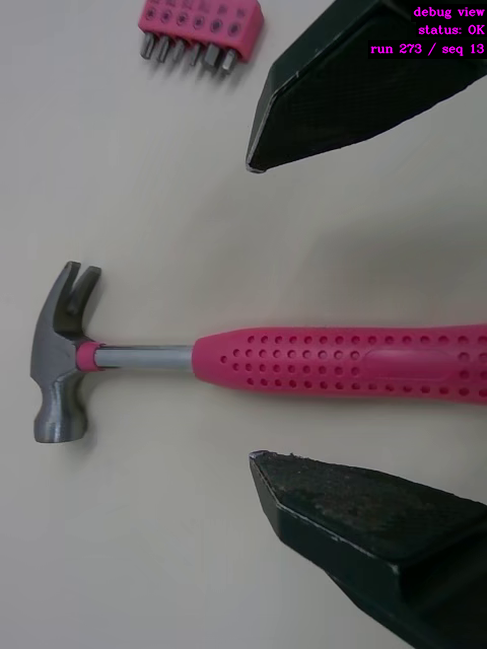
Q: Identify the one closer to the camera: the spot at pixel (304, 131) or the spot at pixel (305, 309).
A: the spot at pixel (304, 131)
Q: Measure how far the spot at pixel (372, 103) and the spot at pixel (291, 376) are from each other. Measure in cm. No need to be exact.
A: About 8 centimeters.
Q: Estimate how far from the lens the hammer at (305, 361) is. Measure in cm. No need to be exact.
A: I'd say 12 centimeters.
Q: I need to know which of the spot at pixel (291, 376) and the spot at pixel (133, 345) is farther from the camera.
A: The spot at pixel (133, 345) is farther.
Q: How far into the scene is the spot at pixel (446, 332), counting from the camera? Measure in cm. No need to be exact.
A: About 11 centimeters.
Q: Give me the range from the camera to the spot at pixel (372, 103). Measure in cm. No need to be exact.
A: Roughly 7 centimeters.
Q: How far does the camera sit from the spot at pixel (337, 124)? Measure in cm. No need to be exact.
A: That's 8 centimeters.
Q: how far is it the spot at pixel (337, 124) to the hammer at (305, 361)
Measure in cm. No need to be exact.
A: The distance is about 7 centimeters.
